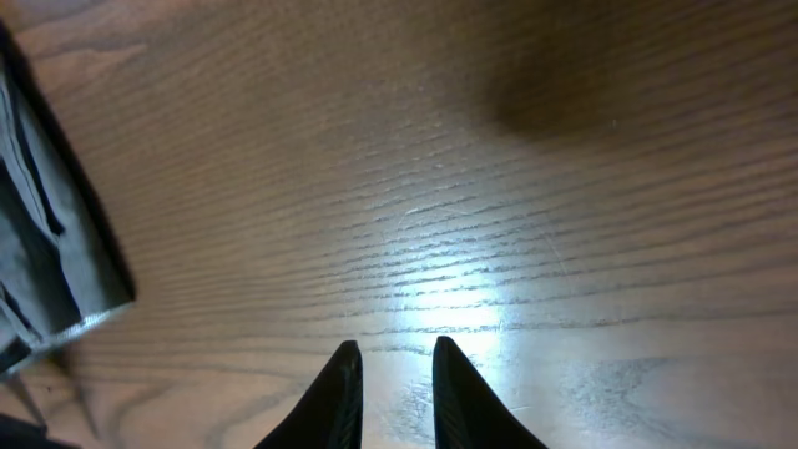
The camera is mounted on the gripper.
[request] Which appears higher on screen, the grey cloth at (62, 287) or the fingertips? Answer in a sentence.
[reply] In the image, the grey cloth at (62, 287) appears higher than the fingertips.
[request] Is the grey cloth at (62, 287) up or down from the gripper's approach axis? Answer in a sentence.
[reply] It's down.
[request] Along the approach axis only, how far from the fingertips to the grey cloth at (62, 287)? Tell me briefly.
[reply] Around 12.8 cm to go.
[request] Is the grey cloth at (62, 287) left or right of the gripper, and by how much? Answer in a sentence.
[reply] It comes to 19.9 cm to the left.
